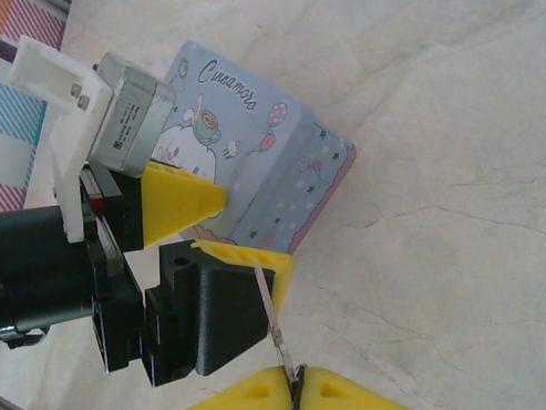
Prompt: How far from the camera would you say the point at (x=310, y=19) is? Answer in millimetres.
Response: 406

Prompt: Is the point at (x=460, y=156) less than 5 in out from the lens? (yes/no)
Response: No.

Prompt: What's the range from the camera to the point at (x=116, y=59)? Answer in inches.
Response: 7.0

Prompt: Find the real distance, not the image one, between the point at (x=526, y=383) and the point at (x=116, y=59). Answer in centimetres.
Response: 25.5

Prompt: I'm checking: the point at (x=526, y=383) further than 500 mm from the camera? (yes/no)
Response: No.

